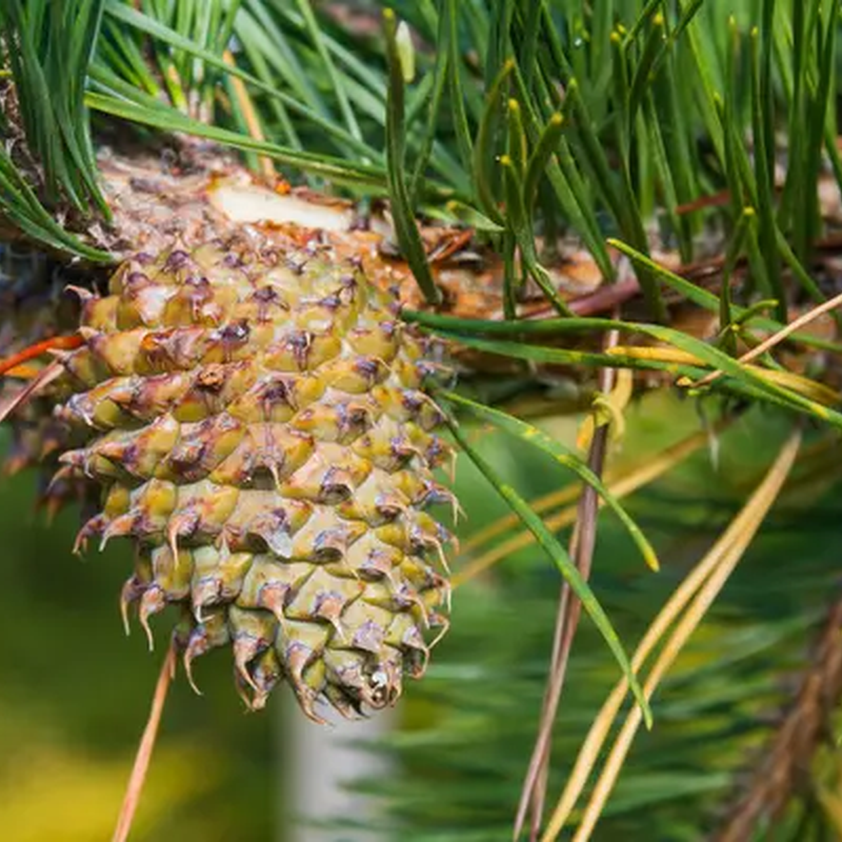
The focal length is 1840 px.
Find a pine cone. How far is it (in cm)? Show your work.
Pixel: (268, 468)
Edges: (167, 253), (377, 704)
Size in pixels = √((377 - 167)² + (704 - 253)²) = 497 px
Real size ≈ 6.9 cm
Depth = focal length · real size / size in pixels = 1840 · 6.9 / 497 = 25.5 cm
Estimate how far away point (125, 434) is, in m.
0.261
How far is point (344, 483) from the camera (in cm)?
25.2
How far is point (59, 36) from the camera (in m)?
0.249
